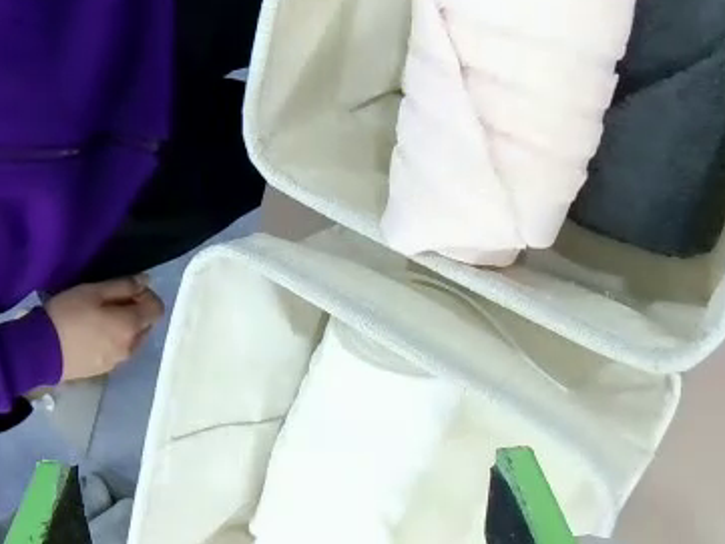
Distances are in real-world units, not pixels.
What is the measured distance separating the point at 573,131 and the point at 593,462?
11.9 centimetres

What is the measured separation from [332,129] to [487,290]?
0.381ft

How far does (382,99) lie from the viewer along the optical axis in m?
0.364

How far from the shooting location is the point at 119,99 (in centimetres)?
47.6

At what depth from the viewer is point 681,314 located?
0.866 feet

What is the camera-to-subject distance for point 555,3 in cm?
23.0

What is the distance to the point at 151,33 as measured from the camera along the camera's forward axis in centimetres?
48.8

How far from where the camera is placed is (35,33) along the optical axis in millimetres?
402

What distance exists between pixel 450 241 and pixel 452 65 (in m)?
0.069

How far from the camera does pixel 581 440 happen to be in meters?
0.259

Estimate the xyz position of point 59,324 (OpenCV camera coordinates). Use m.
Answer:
(-0.232, 0.041, 0.524)

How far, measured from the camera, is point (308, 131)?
0.331 meters

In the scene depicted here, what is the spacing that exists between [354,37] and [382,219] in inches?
3.62

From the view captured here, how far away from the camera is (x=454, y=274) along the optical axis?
0.284 meters

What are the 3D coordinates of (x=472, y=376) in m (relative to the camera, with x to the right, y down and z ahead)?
(0.042, 0.039, 0.269)

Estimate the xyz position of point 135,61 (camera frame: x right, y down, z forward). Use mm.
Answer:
(-158, -150, 480)

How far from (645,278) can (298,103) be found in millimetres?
170
